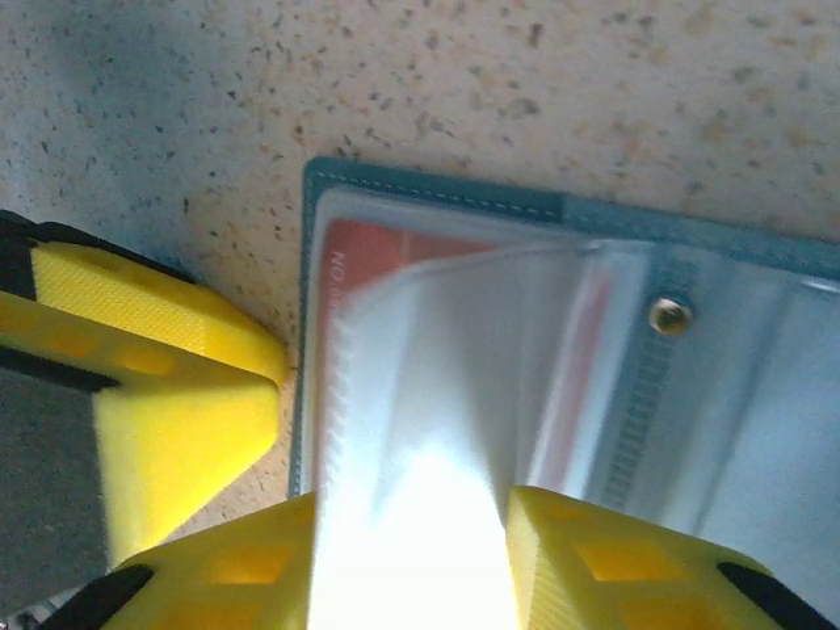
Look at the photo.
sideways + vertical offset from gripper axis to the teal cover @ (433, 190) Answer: Right by 0.001 metres / up by 0.050 metres.
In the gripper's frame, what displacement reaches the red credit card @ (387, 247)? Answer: Left by 0.008 metres / up by 0.039 metres / forward by 0.032 metres.
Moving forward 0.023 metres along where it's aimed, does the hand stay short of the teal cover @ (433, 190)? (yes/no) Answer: Yes.
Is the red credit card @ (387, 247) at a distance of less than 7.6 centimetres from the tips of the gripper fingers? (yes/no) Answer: Yes.
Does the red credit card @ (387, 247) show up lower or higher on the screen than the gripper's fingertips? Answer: Higher.
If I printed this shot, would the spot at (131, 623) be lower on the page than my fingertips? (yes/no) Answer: Yes.
